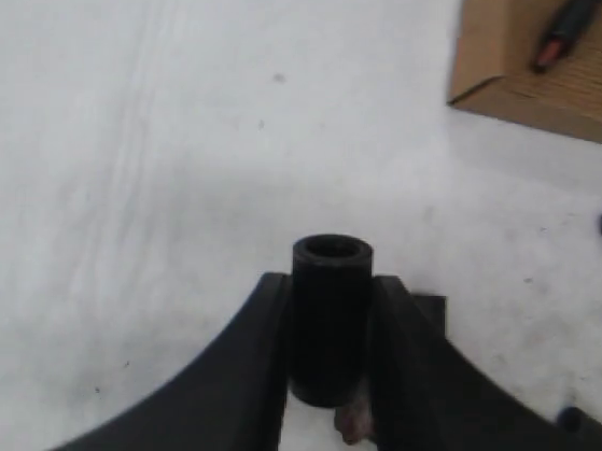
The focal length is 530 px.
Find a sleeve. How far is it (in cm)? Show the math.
Location: (332, 263)
Opposite edges: (325, 407), (333, 235)
Apparent size = √((333 - 325)² + (407 - 235)²) = 172 px
True size ≈ 3.5 cm
Depth = focal length × true size / apparent size = 530 × 3.5 / 172 = 10.8 cm
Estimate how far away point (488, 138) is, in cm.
28.3
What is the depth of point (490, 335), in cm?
26.4
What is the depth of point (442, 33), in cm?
28.4
